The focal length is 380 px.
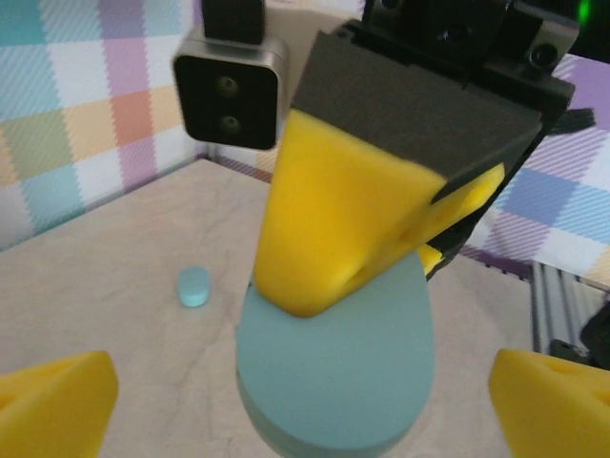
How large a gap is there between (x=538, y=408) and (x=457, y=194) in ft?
0.15

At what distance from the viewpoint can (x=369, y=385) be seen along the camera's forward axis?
0.08 m

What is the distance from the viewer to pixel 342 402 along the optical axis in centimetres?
7.4

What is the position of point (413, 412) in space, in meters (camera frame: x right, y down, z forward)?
(0.023, 0.037, 0.074)

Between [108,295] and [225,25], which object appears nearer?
[225,25]

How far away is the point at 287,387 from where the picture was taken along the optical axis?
0.247ft

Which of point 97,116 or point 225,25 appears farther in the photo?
point 97,116

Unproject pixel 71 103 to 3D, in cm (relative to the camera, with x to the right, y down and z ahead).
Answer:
(-34.9, -19.4, 56.9)

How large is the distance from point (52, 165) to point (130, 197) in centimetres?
13.8

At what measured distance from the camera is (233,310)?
49.6cm

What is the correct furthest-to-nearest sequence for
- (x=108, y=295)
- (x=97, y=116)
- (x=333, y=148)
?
(x=97, y=116)
(x=108, y=295)
(x=333, y=148)

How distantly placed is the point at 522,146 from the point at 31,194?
0.66m

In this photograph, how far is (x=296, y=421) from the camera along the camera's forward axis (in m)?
0.07

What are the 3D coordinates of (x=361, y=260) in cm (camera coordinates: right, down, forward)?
(1.2, 0.6, 7.4)

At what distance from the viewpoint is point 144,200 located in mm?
685

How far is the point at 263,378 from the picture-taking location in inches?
3.02

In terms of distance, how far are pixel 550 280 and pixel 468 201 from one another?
706 millimetres

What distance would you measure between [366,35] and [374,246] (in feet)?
0.22

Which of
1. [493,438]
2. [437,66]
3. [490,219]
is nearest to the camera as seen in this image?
[437,66]

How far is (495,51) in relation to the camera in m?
0.10

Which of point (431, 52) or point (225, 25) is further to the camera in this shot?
point (225, 25)

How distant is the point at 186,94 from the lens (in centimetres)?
14.6

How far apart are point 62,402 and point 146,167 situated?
75.0cm
